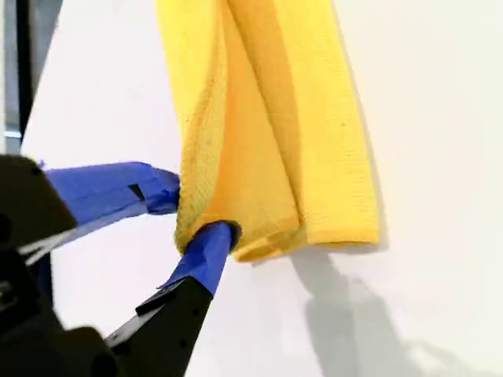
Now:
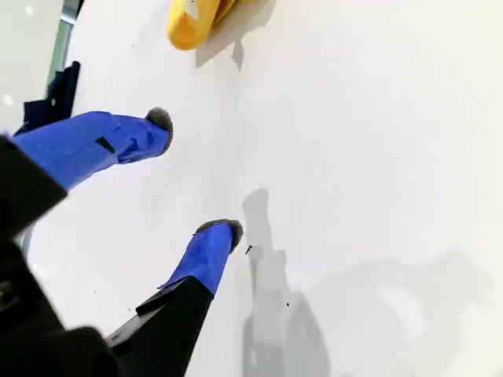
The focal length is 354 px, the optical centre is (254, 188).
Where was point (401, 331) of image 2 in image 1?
out of view
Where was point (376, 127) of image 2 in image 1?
out of view
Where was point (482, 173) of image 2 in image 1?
out of view
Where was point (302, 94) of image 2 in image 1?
[394, 209]
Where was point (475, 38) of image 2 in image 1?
out of view
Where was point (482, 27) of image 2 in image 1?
out of view
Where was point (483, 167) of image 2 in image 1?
out of view
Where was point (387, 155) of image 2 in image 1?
out of view
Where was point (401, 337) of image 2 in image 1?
out of view
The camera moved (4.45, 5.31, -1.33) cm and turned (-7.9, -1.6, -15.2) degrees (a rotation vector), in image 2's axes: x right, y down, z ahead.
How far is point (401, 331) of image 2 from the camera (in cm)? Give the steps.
Match in image 1: out of view, so can't triangulate
Depth by eye ≈ 12.7 cm
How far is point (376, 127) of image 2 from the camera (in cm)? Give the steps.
Match in image 1: out of view, so can't triangulate
Depth by eye ≈ 14.8 cm
